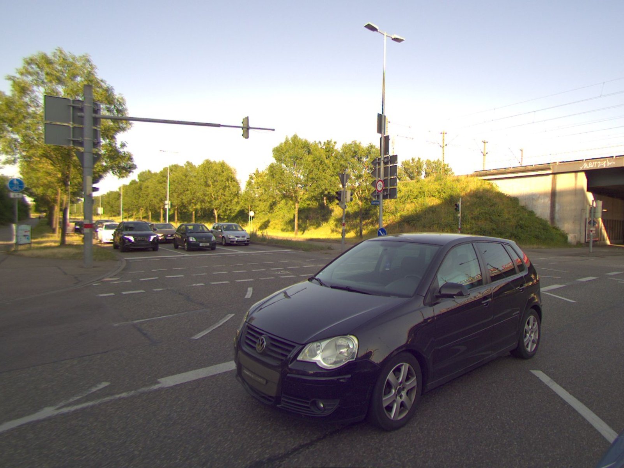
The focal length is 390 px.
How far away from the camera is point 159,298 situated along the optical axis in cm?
831

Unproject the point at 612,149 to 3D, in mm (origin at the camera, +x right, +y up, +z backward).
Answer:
(23749, 6443, -29288)

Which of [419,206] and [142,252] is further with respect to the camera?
[419,206]

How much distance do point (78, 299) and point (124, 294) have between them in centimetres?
88

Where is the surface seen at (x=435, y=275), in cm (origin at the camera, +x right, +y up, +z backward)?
(139, -44, -429)

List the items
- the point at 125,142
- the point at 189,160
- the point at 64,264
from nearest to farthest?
the point at 64,264 → the point at 125,142 → the point at 189,160

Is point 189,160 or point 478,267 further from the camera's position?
point 189,160

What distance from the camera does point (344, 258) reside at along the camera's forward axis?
4386 millimetres

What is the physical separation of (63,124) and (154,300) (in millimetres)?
9291

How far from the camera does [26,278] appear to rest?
1113 cm

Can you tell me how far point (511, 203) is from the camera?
115 ft

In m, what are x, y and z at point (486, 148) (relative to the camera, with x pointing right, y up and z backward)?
(28.38, 13.31, -61.35)

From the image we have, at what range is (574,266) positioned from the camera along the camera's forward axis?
14586 millimetres

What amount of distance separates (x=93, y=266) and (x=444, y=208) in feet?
95.7

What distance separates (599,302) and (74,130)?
16334mm

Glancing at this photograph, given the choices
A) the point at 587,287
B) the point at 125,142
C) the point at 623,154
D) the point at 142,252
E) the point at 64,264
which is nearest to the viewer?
the point at 587,287

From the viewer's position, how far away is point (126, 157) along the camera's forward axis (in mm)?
22115

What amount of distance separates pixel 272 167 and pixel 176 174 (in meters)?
34.3

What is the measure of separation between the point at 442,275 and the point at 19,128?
20.5 m

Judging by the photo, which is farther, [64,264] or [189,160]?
[189,160]

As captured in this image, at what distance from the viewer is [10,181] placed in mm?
18242

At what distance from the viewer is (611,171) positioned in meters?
31.1

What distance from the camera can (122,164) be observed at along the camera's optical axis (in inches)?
891
